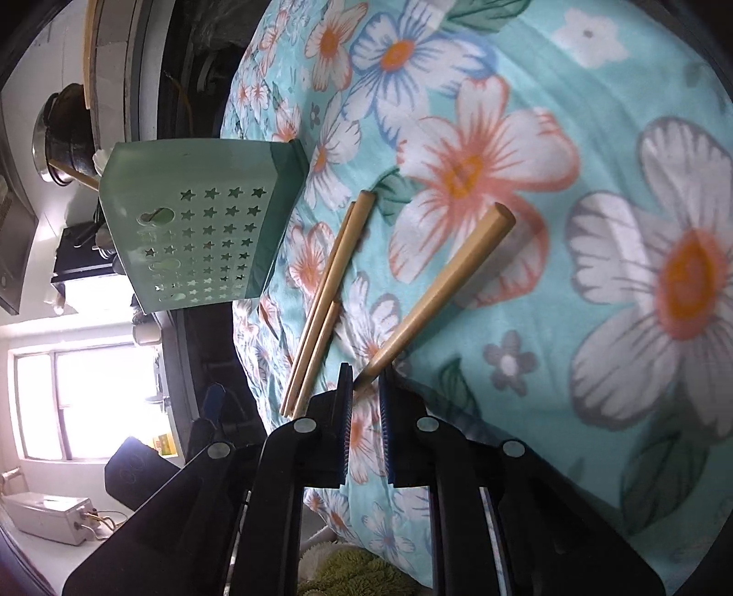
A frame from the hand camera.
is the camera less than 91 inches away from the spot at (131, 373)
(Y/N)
Y
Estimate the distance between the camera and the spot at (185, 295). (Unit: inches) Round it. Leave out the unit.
10
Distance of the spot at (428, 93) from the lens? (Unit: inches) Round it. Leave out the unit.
3
